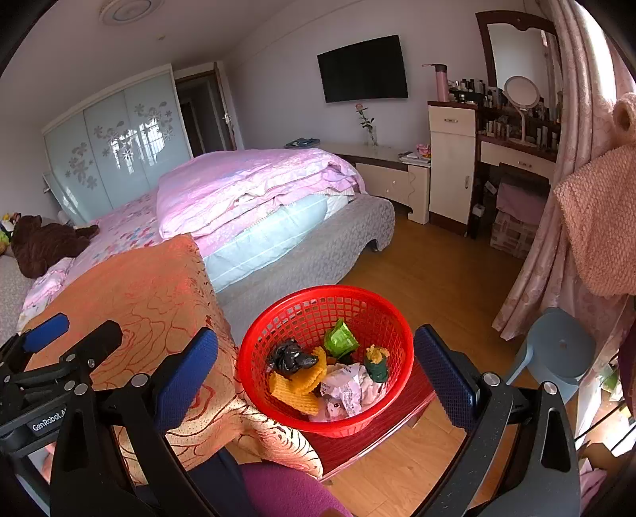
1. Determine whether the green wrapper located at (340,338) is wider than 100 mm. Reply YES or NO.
NO
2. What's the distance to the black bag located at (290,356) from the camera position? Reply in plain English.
That's 311 mm.
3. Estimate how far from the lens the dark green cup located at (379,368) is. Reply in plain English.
I'd estimate 284 mm.
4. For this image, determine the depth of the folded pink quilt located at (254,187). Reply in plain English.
Somewhere near 858 mm.
